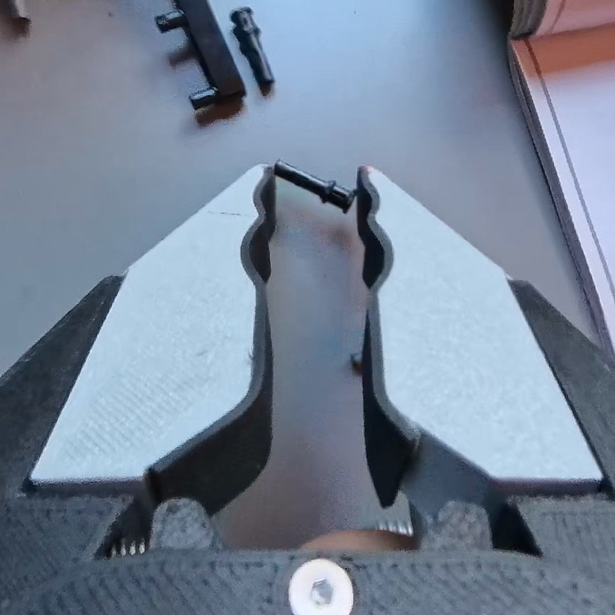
> How far back from the lens is point x=441, y=19? Reply in plain English.
The depth is 16.0 cm.
> Depth of the short black pin at x=313, y=183 from the viewer? Reply in plain English.
Maybe 15.0 cm.
> What's the camera depth reading for point x=170, y=171? Reply in plain English.
Roughly 15.6 cm.
> For point x=82, y=424 and point x=466, y=177, whose distance to the camera is larger? Reply in plain English.
Looks like point x=466, y=177.
> I want to know how far point x=103, y=252 is from the camera. Reply in plain English.
That's 15.5 cm.
> Where along the depth axis is point x=490, y=266, counting from the camera? Reply in plain English.
9.8 cm.
> How far away does point x=506, y=183 sit from the point where this was shot? Reply in plain English.
Maybe 16.1 cm.
